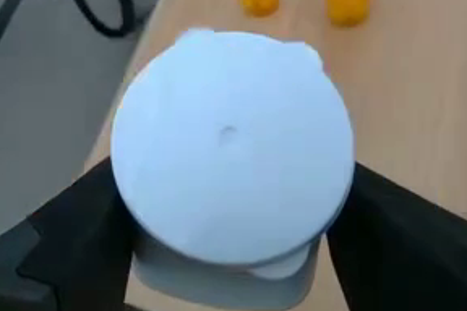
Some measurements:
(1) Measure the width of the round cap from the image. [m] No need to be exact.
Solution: 0.04
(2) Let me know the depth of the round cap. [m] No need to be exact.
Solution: 0.08
